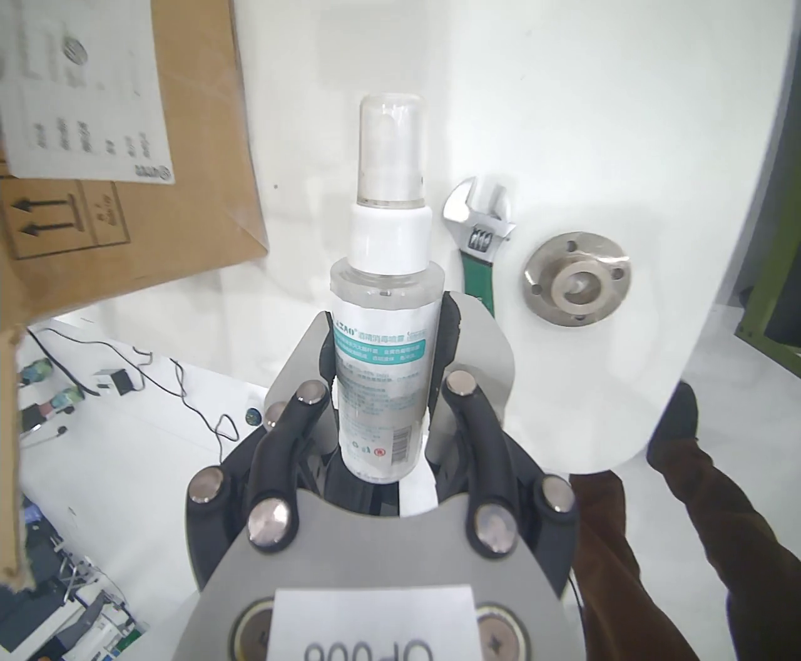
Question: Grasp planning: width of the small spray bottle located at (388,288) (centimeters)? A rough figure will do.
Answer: Something like 4 centimeters.

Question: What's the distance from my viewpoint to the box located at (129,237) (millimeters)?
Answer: Approximately 149 millimeters.

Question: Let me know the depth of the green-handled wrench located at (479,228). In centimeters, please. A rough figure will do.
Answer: Somewhere near 18 centimeters.

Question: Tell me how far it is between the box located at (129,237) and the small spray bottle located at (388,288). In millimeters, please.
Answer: Just about 149 millimeters.

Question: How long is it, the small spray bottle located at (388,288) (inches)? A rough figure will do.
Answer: close to 5 inches

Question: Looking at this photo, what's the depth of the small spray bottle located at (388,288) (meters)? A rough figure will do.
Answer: The camera is 0.09 meters from the small spray bottle located at (388,288).

